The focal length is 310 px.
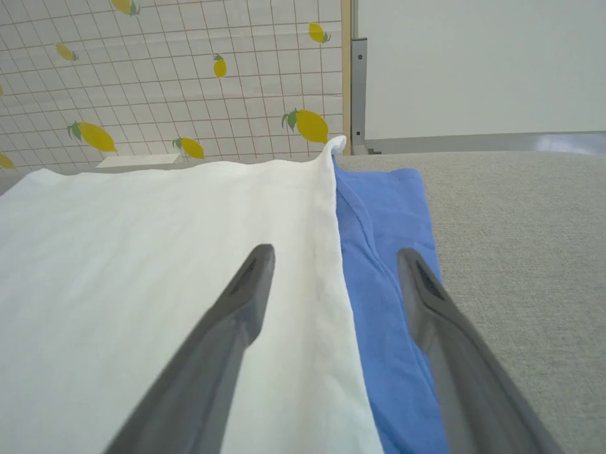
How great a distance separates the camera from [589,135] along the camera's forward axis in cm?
100.1

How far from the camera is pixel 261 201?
0.862ft

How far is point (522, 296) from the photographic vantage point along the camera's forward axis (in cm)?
16.7

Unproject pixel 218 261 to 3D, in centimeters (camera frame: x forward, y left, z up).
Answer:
(20.8, 5.5, -2.3)

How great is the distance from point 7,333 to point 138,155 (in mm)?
830

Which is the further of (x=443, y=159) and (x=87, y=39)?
(x=87, y=39)

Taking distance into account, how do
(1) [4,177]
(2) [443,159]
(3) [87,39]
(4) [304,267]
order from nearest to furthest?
(4) [304,267] → (2) [443,159] → (3) [87,39] → (1) [4,177]

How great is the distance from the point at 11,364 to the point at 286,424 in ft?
0.489

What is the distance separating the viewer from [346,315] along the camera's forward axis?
0.131 m

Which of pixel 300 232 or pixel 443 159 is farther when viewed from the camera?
pixel 443 159

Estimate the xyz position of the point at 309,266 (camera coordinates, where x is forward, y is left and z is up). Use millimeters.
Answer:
(196, -5, -25)

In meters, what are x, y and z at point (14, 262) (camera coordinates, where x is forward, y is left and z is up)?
(0.228, 0.208, -0.026)

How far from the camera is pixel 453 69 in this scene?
33.08 inches

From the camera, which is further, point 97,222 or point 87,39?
point 87,39

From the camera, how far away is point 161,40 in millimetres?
708

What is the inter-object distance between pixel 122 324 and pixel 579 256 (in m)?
0.282

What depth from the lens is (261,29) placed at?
67.7 cm

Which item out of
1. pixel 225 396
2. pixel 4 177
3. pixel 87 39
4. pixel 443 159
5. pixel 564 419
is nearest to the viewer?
pixel 225 396

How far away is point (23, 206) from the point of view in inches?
11.70

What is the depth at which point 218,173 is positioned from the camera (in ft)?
1.019

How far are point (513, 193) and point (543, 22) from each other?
33.23 inches

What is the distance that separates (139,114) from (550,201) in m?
0.905

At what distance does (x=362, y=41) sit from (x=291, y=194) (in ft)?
2.401
